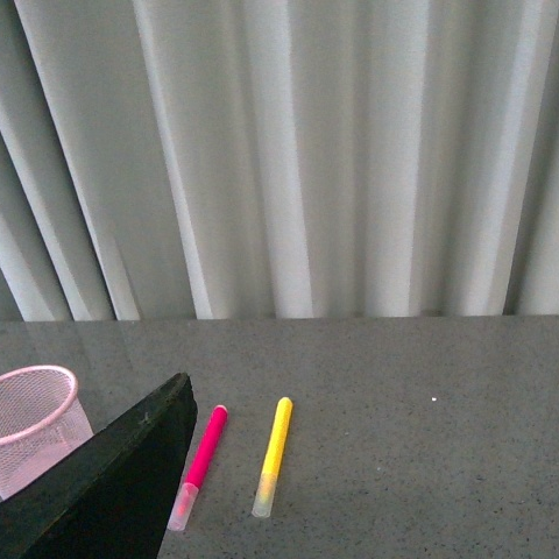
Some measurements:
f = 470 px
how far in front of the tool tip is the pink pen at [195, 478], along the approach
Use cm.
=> 19.2cm in the pointing direction.
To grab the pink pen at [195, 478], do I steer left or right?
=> Left for the pink pen at [195, 478].
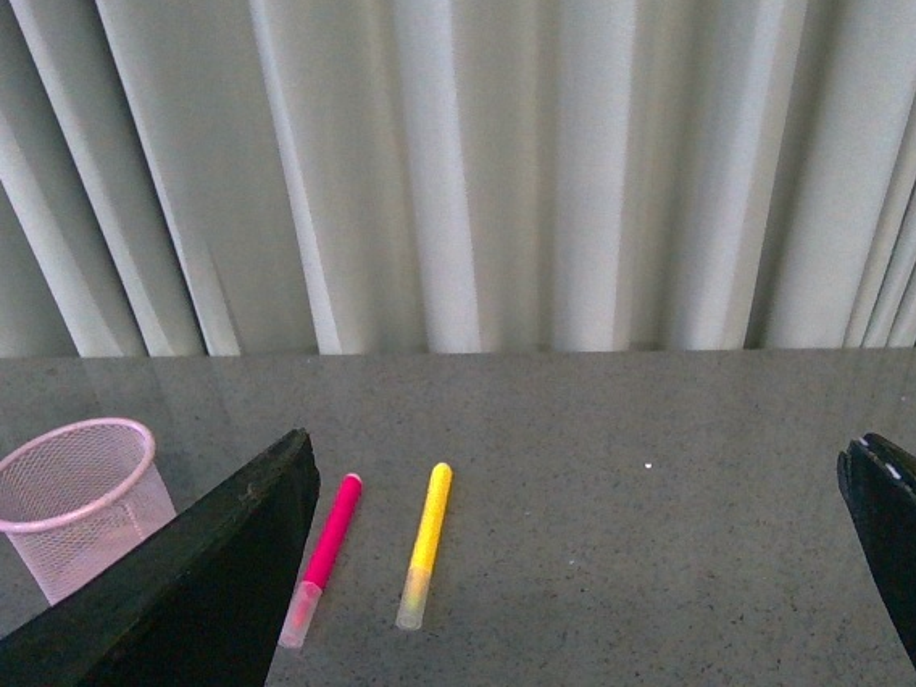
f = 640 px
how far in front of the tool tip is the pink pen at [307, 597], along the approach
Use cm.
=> 17.8cm in the pointing direction.
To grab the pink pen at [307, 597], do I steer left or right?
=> Left for the pink pen at [307, 597].
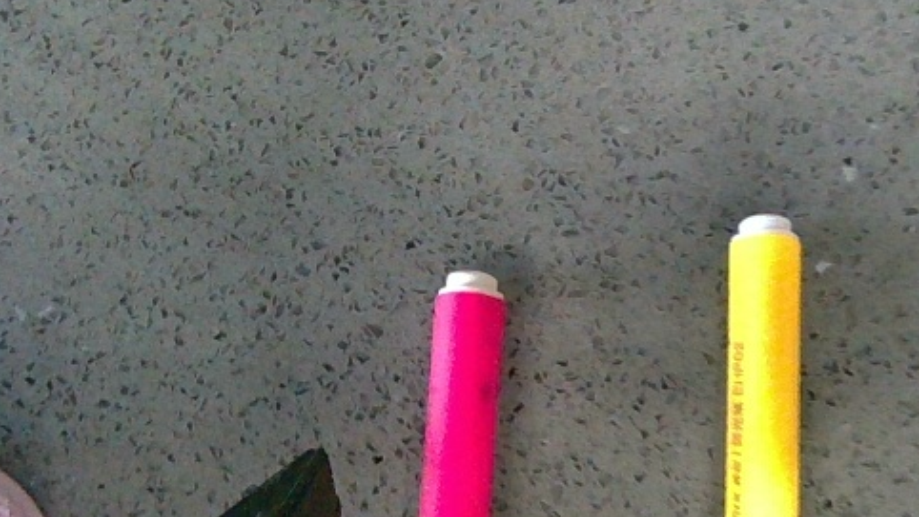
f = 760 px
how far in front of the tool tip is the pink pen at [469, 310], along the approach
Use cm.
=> 6.2cm in the pointing direction.
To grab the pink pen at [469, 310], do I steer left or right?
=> Left for the pink pen at [469, 310].
